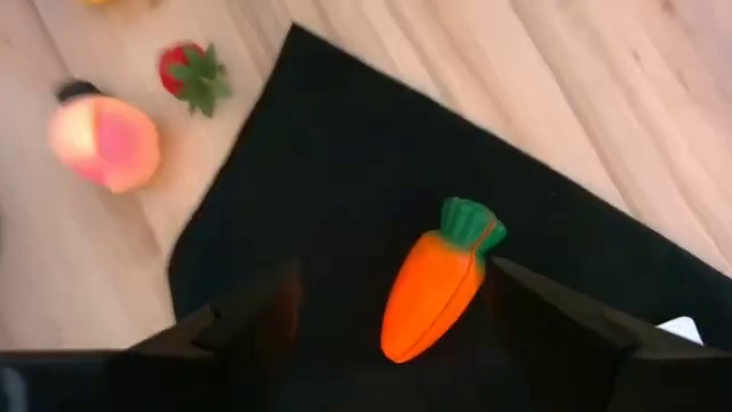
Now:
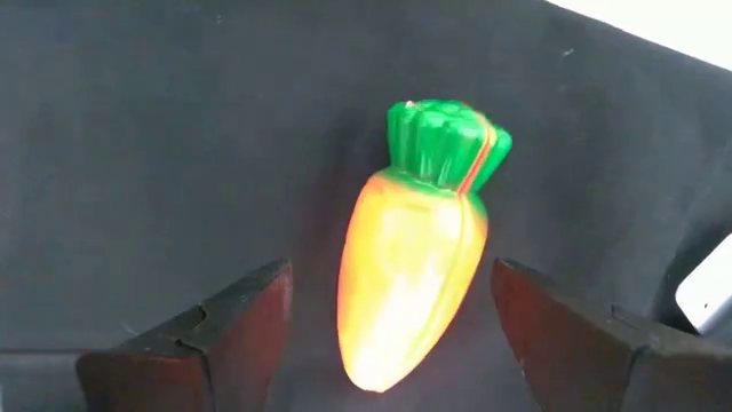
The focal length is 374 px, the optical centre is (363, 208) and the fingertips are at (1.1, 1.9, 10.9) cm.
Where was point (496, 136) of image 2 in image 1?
[497, 223]
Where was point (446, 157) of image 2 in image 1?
[468, 228]
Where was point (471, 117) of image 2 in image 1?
[486, 211]
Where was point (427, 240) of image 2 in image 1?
[448, 272]
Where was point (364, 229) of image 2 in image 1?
[413, 262]
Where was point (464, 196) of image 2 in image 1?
[474, 251]
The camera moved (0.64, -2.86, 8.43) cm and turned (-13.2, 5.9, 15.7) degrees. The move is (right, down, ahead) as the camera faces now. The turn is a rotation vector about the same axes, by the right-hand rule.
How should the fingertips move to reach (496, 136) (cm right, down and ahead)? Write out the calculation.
Same point in image 1: (497, 223)
Lens distortion: small
Without the rotation = (497, 223) rotated by (13.2, -5.9, -15.7) degrees = (446, 106)
Disparity in x = 446 - 496 = -50 px
Pixels from centre = 446 - 363 = 83 px
Depth = (focal length * move right - pixels from centre * move ahead) / disparity = (374 * 0.64 - 83 * 8.43) / (-50) = (239.36 - 699.69) / (-50) = -460.33 / (-50) = 9.2 cm
Right of the camera = (x - centre x) * depth / focal length = (496 - 363) * 9.2 / 374 = 3.3 cm
Down from the camera = (y - centre y) * depth / focal length = (136 - 208) * 9.2 / 374 = -1.8 cm
Offset = (right, down, depth) - fingertips = (3.3, -1.8, 9.2) - (1.1, 1.9, 10.9) = (2.2, -3.7, -1.7) cm
If I closed now, would that point be between the fingertips? no
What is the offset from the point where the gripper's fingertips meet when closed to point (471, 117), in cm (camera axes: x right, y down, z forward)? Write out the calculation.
Same point in image 1: (486, 211)
Lens distortion: small
Without the rotation = (486, 211) rotated by (13.2, -5.9, -15.7) degrees = (433, 97)
Disparity in x = 433 - 471 = -38 px
Pixels from centre = 433 - 363 = 70 px
Depth = (focal length * move right - pixels from centre * move ahead) / disparity = (374 * 0.64 - 70 * 8.43) / (-38) = (239.36 - 590.1) / (-38) = -350.74 / (-38) = 9.2 cm
Right of the camera = (x - centre x) * depth / focal length = (471 - 363) * 9.2 / 374 = 2.7 cm
Down from the camera = (y - centre y) * depth / focal length = (117 - 208) * 9.2 / 374 = -2.2 cm
Offset = (right, down, depth) - fingertips = (2.7, -2.2, 9.2) - (1.1, 1.9, 10.9) = (1.6, -4.1, -1.7) cm
If I closed now, would that point be between the fingertips? no
